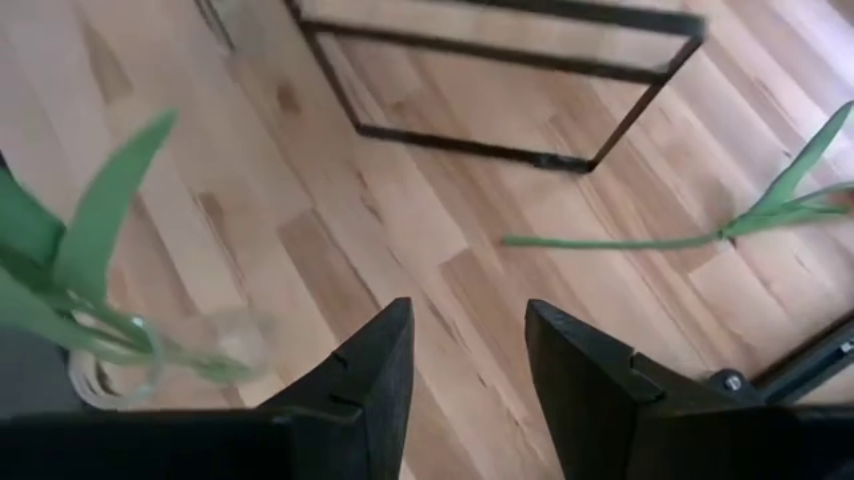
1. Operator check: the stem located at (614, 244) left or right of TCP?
Right
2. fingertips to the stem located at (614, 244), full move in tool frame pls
5.3 inches right / 2.8 inches down / 9.1 inches forward
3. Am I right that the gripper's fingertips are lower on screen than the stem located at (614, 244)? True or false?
True
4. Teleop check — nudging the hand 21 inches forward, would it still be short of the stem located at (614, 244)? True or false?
False
